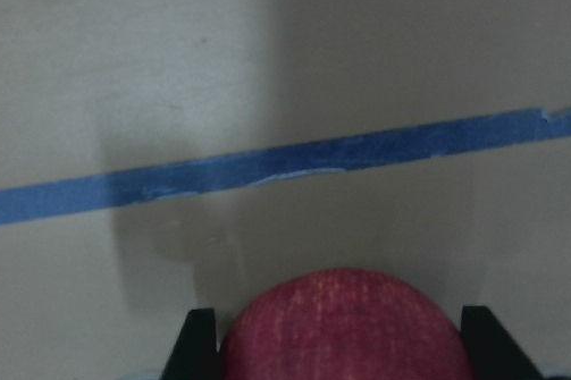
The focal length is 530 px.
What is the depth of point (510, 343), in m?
0.127
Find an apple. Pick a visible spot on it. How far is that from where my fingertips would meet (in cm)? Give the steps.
Where the fingertips would meet: pixel (336, 329), depth ≈ 16.0 cm
Apple: pixel (336, 339), depth ≈ 12.4 cm
Forward = object depth − fingertip depth = 12.4 − 16.0 = -3.6 cm
Right of the fingertips ≈ -0.3 cm
Down from the fingertips ≈ -1.0 cm
Total distance = √(forward² + right² + down²) = √((-3.6)² + (-0.3)² + (-1.0)²) = 3.7 cm
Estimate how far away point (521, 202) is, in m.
0.154
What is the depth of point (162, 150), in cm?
14.1
